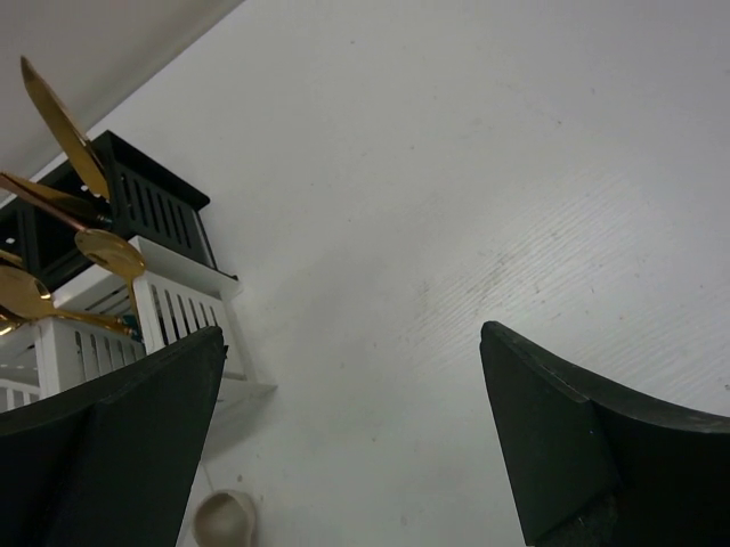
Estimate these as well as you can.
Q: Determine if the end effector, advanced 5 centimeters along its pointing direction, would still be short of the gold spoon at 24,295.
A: Yes
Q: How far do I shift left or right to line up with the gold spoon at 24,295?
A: Left: 23.1 centimeters
